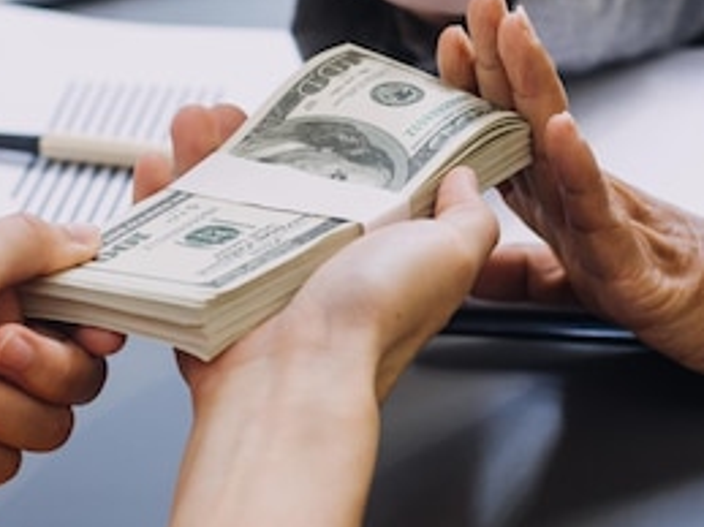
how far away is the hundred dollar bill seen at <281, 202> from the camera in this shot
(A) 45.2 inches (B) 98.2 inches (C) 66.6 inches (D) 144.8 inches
A

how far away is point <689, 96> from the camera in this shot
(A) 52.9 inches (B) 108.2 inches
A

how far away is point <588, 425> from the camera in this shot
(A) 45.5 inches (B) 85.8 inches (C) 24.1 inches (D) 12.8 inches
A

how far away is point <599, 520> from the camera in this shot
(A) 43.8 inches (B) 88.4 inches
A

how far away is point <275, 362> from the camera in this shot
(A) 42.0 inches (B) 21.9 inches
A

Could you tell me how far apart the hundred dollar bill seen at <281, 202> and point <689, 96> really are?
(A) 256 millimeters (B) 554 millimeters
A

